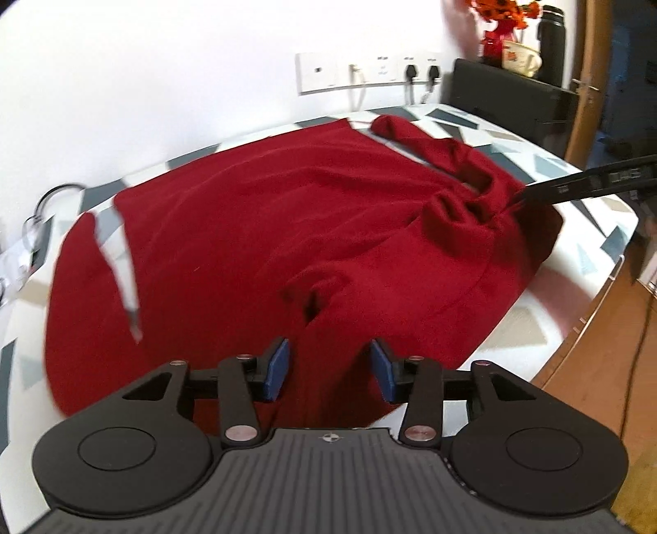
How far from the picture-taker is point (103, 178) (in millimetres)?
450

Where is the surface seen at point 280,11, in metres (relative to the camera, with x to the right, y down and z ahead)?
(-0.096, -0.505, 0.427)

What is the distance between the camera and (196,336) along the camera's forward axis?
0.701 ft

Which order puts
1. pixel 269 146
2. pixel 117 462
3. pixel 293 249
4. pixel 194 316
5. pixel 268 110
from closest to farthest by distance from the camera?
pixel 117 462
pixel 194 316
pixel 293 249
pixel 269 146
pixel 268 110

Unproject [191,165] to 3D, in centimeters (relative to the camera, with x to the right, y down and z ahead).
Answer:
(-22.0, -17.4, 43.7)

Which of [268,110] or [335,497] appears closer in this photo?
[335,497]

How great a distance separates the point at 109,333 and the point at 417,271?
26.9cm

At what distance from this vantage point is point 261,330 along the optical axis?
0.215 meters

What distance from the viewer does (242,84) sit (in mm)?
495

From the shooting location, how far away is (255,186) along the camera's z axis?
37.4 cm

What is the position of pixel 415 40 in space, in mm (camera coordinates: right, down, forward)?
(213, -586, 588)

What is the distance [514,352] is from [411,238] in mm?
137

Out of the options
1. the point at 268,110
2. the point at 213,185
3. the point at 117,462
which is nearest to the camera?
the point at 117,462

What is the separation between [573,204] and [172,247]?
0.561 meters

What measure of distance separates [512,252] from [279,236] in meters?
0.224

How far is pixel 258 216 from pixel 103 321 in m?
0.195

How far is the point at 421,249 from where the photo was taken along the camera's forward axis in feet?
0.869

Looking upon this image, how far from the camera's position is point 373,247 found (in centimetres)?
27.4

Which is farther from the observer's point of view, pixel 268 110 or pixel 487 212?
pixel 268 110

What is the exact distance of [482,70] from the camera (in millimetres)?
586

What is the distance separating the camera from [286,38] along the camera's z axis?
0.473m

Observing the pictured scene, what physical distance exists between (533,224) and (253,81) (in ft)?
1.760
